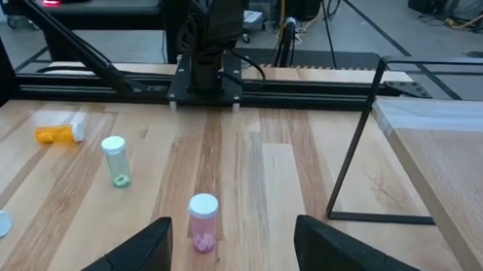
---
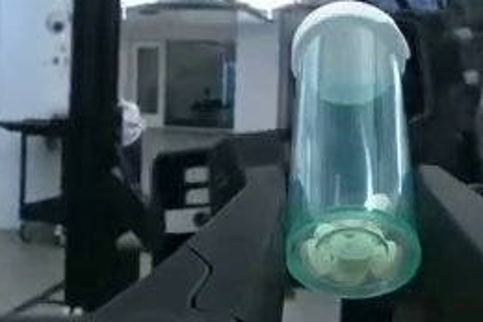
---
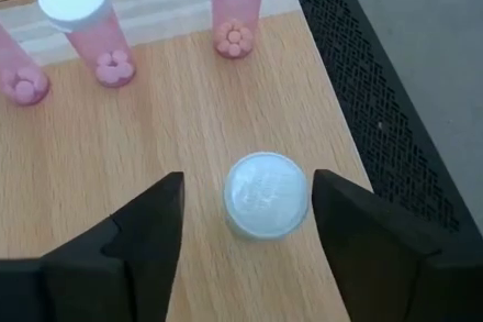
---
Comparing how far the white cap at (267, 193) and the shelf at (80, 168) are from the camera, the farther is the shelf.
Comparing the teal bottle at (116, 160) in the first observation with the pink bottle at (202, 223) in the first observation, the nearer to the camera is the pink bottle.
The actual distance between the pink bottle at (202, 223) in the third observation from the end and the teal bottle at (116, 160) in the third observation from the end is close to 143 mm.
